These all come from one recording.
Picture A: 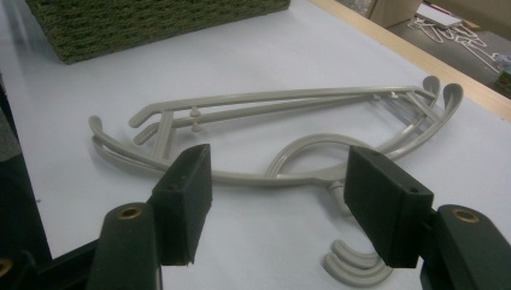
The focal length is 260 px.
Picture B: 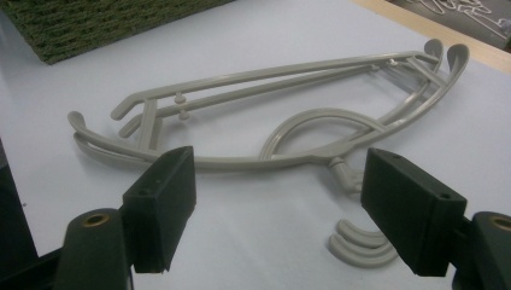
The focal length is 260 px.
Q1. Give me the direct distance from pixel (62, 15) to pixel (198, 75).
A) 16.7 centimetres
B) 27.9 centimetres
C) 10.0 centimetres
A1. A) 16.7 centimetres

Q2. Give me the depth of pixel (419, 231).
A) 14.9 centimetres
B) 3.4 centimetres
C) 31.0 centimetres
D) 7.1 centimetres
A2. D) 7.1 centimetres

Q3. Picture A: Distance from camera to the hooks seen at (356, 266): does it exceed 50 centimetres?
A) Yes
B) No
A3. B) No

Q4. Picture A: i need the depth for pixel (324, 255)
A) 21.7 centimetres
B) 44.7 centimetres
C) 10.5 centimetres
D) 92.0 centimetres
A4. A) 21.7 centimetres

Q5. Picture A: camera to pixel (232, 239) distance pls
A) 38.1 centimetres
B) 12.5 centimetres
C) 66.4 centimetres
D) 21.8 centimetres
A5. D) 21.8 centimetres

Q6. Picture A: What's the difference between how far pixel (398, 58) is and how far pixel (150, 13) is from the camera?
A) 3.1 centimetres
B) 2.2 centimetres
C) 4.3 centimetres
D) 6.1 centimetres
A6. D) 6.1 centimetres

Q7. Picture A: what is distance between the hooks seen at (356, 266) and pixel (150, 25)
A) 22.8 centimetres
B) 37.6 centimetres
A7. B) 37.6 centimetres

